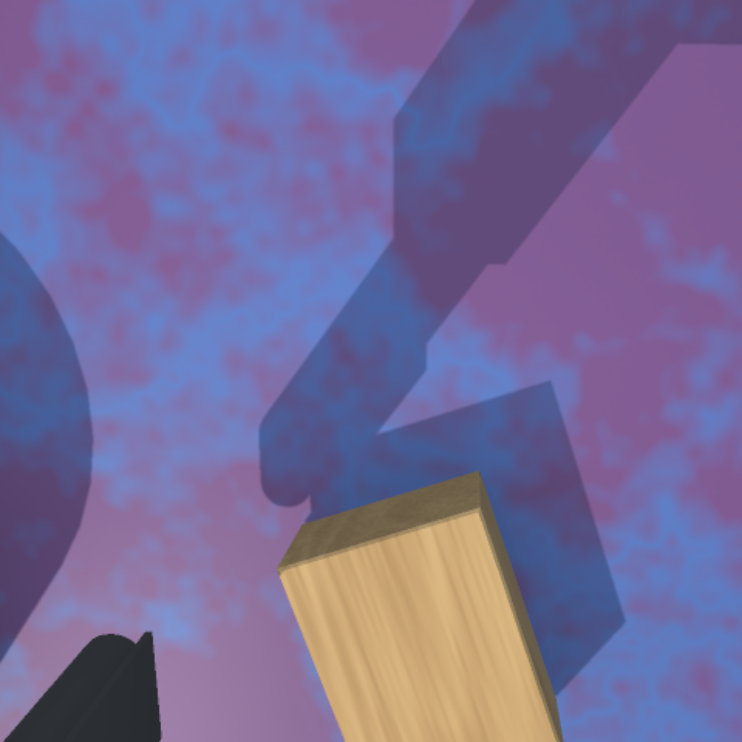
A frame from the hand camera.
Query: What's the sideways correction so the jaws line up with the surface at (85, 113)? Roughly is fine.
Result: Left 7 centimetres.
Query: Which of the surface at (538, 124) and the block is closer to the fingertips of the robot arm?
Result: The block.
Query: Tell me which way, left or right, the TCP should go for the surface at (595, 39).
Result: Right.
Query: How big a vertical shift, in the gripper's frame, aims the gripper at the surface at (85, 113)? Roughly is fine.
Result: Up 10 centimetres.
Query: How far should the end effector advance along its axis to be level with the surface at (595, 39)? Roughly is fine.
Result: 3 centimetres.
Query: tcp to the surface at (85, 113) along the approach axis, how far
Roughly is fine.
Result: 3 centimetres.
Query: How far up or down in the gripper frame must the TCP shift to be aligned with the surface at (595, 39)? Roughly is fine.
Result: Up 11 centimetres.
